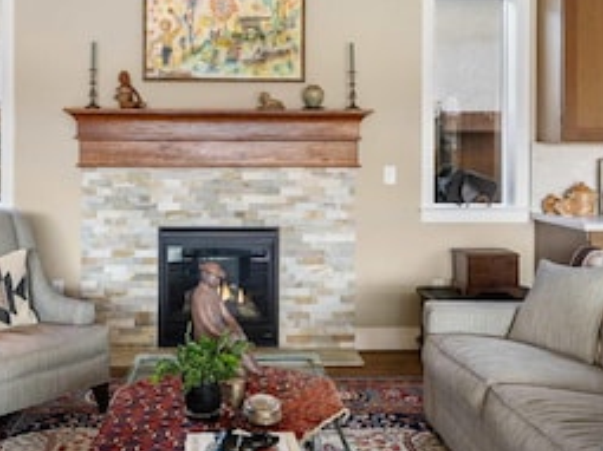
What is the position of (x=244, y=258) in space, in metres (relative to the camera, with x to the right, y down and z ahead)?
(-0.38, 0.20, 4.45)

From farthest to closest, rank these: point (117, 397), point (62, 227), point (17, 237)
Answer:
point (62, 227)
point (17, 237)
point (117, 397)

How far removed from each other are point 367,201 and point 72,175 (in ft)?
6.32

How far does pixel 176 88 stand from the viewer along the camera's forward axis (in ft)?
14.1

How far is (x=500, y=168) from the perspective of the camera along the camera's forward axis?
4.70 meters

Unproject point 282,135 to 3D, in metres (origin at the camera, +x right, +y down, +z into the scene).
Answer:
(-0.13, -0.58, 4.31)

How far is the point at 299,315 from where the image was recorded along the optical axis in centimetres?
448

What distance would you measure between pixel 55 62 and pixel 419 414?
299 cm

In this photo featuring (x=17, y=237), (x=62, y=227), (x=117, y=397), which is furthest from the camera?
(x=62, y=227)

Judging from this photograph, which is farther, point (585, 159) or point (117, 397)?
point (585, 159)

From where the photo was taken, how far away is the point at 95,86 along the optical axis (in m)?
4.23

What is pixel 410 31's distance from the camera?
4.45 metres

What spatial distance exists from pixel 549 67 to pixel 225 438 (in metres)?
3.47

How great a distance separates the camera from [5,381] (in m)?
2.96

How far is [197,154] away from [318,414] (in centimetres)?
237

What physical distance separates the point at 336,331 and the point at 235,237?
889 millimetres

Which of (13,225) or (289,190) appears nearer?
(13,225)

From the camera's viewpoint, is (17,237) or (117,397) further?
(17,237)

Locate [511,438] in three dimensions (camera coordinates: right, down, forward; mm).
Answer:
(656, 663, 2320)

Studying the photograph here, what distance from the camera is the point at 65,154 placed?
428 cm

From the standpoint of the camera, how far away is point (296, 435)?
2108 mm

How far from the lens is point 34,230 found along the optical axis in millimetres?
4318

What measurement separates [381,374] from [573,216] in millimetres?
1585
